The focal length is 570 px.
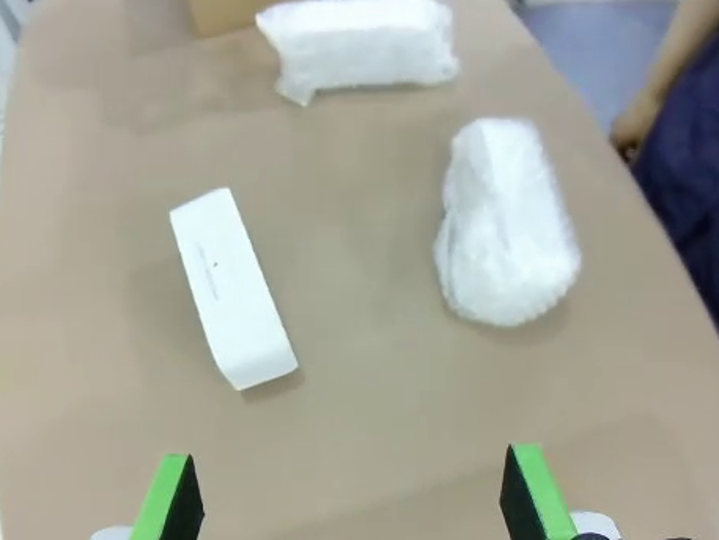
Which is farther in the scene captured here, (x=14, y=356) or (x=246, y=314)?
(x=14, y=356)

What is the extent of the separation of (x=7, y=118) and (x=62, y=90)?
7.3 centimetres

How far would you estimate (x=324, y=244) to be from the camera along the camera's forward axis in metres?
0.462

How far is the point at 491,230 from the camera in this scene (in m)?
0.372

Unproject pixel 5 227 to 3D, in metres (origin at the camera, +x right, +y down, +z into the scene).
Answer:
(-0.339, -0.045, 0.479)

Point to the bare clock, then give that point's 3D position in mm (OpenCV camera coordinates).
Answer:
(230, 285), at (-83, 10, 363)

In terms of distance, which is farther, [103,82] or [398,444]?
[103,82]

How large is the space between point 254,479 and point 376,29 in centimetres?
38.7

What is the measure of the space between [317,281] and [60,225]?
24.8cm

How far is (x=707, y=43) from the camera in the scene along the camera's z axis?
0.535 meters

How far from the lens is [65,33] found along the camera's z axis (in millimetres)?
629

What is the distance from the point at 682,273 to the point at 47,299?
547mm

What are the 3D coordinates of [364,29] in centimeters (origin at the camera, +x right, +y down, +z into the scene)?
(0.5, -21.6, 48.5)

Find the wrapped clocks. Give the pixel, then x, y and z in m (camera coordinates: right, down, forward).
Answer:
(357,43), at (-0.001, -0.206, 0.495)

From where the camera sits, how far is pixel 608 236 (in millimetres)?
464

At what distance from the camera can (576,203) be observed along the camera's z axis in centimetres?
48.1

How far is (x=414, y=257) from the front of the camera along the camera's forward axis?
0.455 meters

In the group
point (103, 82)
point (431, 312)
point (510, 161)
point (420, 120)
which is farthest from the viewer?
point (103, 82)

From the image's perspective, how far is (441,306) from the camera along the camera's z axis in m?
0.434
